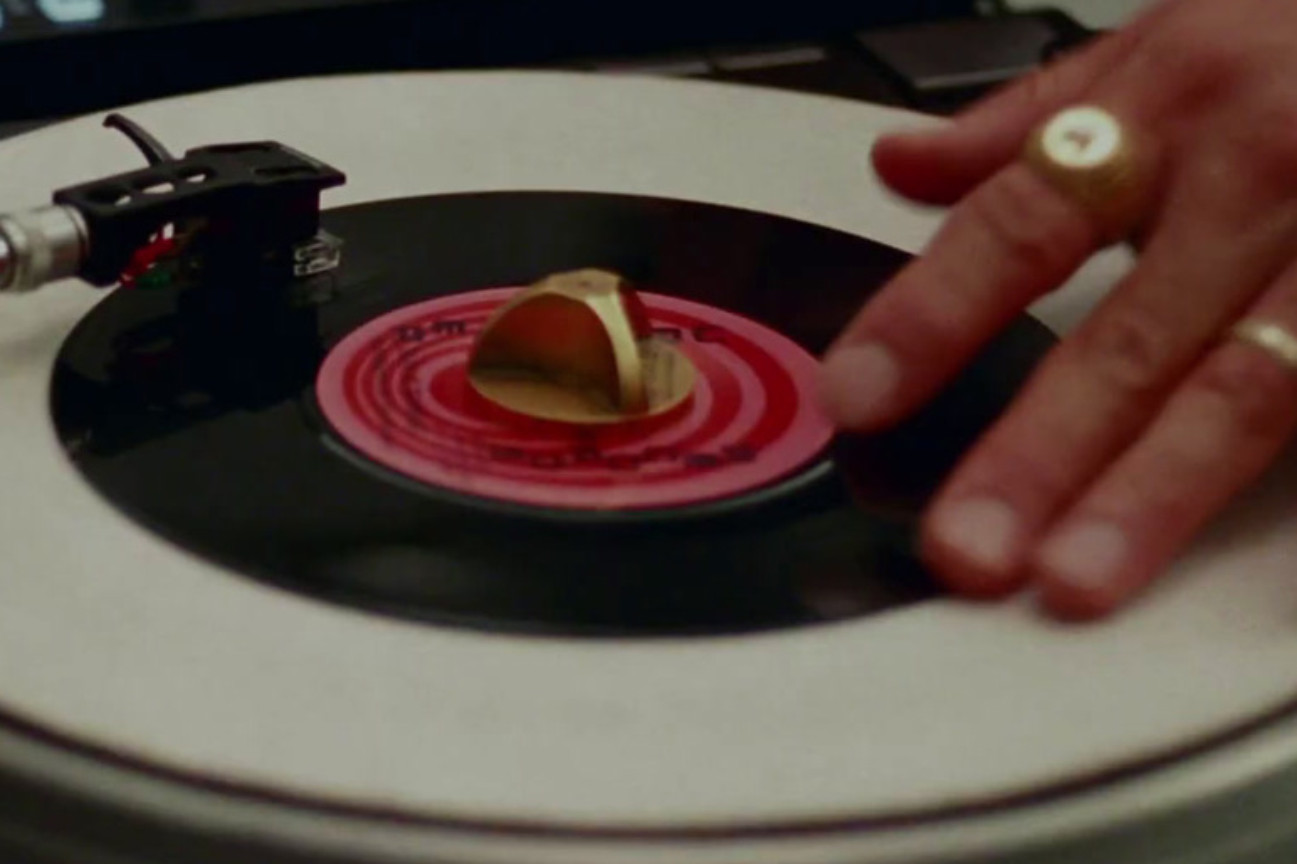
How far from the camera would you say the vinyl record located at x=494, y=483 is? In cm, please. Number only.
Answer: 81
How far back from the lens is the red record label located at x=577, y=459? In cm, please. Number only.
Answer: 83
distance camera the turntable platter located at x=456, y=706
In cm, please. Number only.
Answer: 73
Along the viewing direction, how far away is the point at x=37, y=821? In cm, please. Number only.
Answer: 71
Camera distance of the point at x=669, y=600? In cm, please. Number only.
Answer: 77
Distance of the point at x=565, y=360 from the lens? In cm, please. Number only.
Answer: 83
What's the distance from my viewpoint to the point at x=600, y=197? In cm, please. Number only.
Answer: 92
